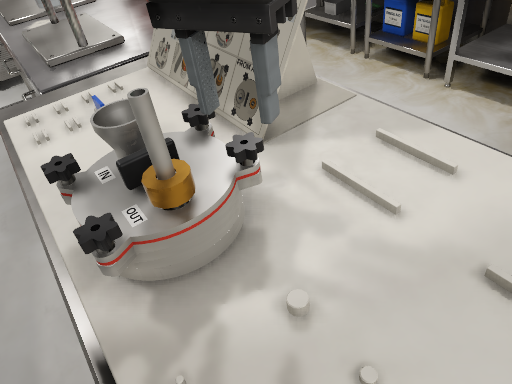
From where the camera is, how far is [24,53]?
1095mm

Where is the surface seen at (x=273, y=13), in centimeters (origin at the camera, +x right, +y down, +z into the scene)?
(1.2, -12.4, 28.1)

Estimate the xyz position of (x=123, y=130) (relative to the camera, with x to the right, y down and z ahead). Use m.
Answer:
(-0.137, -0.063, 0.416)

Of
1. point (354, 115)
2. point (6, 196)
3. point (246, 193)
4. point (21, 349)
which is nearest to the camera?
point (246, 193)

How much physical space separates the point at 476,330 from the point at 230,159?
28.3 centimetres

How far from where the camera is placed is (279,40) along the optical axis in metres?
0.548

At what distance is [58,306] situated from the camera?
149.8 centimetres

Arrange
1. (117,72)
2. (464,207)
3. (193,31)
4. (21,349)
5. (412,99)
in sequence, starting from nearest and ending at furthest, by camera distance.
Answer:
(193,31)
(464,207)
(117,72)
(21,349)
(412,99)

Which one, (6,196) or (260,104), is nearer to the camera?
(260,104)

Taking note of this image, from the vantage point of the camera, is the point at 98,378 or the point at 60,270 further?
the point at 60,270

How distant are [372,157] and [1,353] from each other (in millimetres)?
1456

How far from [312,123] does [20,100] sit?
10.096 feet

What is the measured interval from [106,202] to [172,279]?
4.13 inches

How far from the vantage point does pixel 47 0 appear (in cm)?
116.8

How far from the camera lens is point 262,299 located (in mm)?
385

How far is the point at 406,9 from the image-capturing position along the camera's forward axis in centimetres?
247.1

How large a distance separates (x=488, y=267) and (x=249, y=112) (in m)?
0.372

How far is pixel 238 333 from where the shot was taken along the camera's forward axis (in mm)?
361

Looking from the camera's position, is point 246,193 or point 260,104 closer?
point 260,104

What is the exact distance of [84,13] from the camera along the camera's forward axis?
125.6cm

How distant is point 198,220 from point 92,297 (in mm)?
141

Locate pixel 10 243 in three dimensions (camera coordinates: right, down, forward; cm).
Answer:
(-109.6, 23.0, 180.2)

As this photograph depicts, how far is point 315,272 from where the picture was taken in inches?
15.77
